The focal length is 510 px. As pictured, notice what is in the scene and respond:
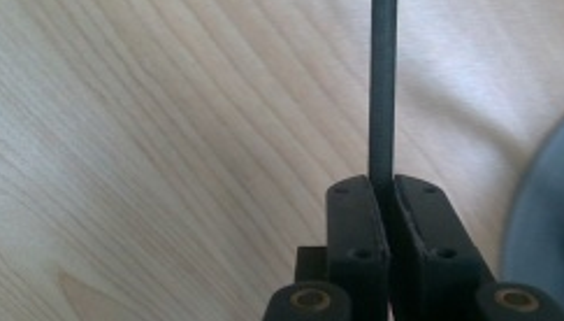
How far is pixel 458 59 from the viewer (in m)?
0.177

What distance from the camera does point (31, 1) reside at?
18.8cm

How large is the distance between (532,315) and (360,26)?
13.4cm

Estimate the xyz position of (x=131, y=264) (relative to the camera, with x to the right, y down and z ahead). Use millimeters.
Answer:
(-56, 39, 193)

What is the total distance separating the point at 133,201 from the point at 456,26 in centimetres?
13.3

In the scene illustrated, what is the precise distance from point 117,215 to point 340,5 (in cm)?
11.1

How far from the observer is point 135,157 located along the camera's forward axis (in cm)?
19.0

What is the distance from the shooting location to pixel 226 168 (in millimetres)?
187

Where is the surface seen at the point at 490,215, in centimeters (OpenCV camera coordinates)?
(7.8, 2.0, 18.0)

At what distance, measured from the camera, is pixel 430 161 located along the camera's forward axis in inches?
7.13

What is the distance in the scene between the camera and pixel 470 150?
179mm

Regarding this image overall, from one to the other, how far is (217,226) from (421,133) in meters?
0.083

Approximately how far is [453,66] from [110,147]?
0.127 meters

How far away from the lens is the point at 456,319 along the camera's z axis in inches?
2.84

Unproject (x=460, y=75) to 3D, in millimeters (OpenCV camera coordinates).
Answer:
(65, -31, 178)

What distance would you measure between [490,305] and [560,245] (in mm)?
134

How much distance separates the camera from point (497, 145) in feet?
0.585

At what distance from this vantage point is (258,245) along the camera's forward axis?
189 mm
